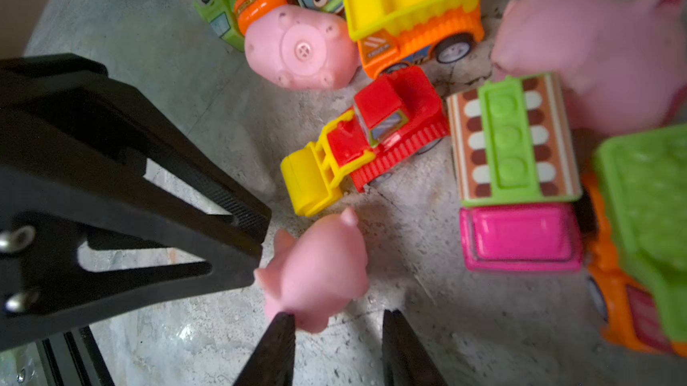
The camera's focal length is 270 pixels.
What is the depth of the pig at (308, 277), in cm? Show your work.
Actual size ≈ 4.1 cm
Edge pixels: (263, 292), (368, 259)
Size in pixels = √((368 − 263)² + (292 − 259)²) = 110 px
Distance from the camera = focal length × actual size ÷ size in pixels = 270 × 4.1 ÷ 110 = 10.1 cm
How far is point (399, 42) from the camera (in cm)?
9.4
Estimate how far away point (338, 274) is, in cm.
9.4
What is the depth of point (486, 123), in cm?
6.7
